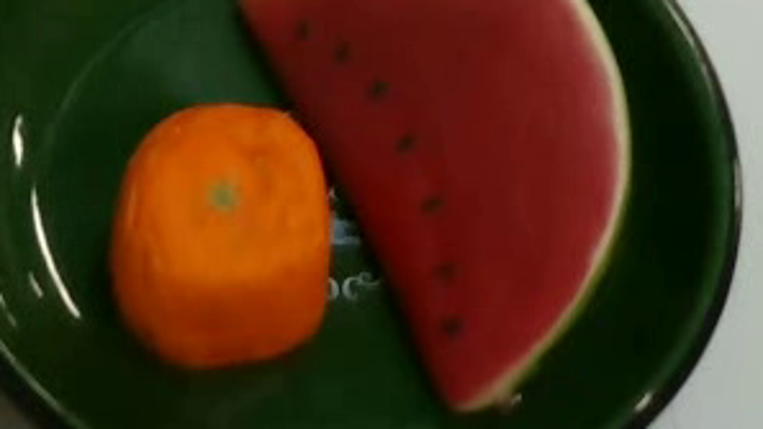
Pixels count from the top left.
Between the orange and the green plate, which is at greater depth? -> green plate
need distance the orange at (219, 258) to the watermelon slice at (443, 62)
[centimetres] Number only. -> 9.2
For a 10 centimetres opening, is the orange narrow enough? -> Yes.
